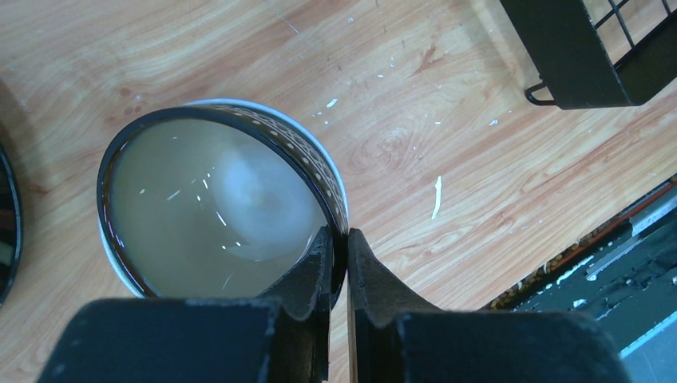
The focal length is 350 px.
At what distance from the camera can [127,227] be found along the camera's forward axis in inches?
5.95

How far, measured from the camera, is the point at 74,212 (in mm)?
211

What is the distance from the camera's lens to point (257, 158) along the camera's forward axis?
0.15 metres

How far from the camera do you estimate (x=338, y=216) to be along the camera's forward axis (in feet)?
0.42

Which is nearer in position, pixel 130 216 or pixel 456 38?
pixel 130 216

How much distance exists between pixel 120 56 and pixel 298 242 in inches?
6.12

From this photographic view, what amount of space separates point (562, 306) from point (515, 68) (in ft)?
0.72

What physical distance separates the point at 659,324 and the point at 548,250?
6.59 inches

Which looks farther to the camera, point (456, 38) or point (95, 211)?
point (456, 38)

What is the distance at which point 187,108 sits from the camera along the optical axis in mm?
124

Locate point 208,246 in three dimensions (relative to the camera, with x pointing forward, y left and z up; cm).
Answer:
(16.4, 6.5, -2.5)

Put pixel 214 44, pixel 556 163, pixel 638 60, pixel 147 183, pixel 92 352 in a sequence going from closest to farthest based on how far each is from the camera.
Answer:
pixel 92 352, pixel 147 183, pixel 214 44, pixel 638 60, pixel 556 163

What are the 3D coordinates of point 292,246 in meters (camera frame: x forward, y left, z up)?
(0.161, 0.024, -0.024)

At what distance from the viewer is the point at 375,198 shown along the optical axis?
0.25m

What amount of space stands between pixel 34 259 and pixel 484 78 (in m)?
0.32

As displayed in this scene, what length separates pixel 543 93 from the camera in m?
0.27

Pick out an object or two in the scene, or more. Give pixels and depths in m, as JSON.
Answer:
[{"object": "dark-banded bowl", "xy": [215, 199], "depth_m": 0.161}]

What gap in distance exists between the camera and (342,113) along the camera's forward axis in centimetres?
23.4
